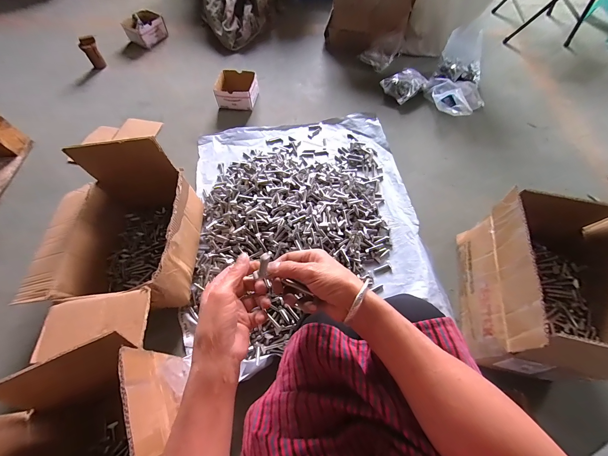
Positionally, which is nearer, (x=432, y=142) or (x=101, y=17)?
(x=432, y=142)

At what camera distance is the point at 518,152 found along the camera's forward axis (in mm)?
1036

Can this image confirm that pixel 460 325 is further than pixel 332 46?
No

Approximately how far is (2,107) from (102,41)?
21.82 inches

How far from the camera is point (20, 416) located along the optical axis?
1.503ft

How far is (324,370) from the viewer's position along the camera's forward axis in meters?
0.32

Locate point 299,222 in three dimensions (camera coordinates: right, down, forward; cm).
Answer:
(-1.4, -1.5, 73.9)

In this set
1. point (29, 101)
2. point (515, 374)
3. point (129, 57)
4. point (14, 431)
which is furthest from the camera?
point (129, 57)

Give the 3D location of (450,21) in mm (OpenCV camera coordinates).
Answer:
(624, -881, 1130)

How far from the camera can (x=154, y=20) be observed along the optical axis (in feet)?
4.38

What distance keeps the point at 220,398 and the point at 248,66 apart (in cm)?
141.5

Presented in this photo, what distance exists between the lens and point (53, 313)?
1.826 feet

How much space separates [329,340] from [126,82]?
1.50 m

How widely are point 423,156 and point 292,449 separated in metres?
0.96

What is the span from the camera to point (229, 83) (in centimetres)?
110.2

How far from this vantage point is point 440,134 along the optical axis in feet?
3.37

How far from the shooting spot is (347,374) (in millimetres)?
305

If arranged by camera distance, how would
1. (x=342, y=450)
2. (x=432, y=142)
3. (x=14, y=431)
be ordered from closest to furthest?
(x=342, y=450)
(x=14, y=431)
(x=432, y=142)

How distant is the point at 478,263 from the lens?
26.03 inches

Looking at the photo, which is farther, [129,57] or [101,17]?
[101,17]

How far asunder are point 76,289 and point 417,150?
44.21 inches

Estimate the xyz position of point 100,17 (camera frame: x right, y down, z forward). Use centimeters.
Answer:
(-113.2, -117.1, 147.4)

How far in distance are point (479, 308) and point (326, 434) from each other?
502 mm
